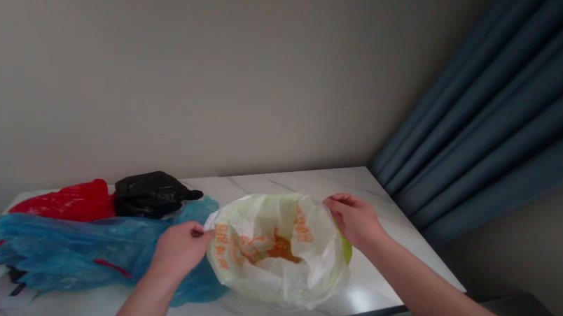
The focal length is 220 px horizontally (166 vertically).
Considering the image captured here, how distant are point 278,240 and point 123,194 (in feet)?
1.428

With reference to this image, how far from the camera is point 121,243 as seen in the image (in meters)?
0.443

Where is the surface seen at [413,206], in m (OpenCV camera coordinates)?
(0.435, 0.210, 0.700)

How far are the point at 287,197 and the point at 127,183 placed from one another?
441 mm

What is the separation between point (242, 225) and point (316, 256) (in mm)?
167

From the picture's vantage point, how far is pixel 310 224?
384 mm

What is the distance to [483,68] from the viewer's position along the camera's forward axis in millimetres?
493

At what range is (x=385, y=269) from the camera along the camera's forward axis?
280 millimetres

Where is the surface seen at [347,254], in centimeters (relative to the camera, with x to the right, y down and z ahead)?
(11.8, 22.5, 35.6)

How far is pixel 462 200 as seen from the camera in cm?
55.9

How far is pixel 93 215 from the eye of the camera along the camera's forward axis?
524 mm

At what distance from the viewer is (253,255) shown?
1.442 feet

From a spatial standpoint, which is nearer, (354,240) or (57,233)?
(354,240)

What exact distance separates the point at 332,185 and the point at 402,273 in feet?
1.882

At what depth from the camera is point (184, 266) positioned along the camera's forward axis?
270mm

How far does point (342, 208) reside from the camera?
355 millimetres

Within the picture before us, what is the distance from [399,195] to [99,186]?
939 mm

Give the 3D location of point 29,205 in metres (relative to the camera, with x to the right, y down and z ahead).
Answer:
(-0.602, 0.150, 0.508)

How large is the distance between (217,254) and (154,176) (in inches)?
15.91
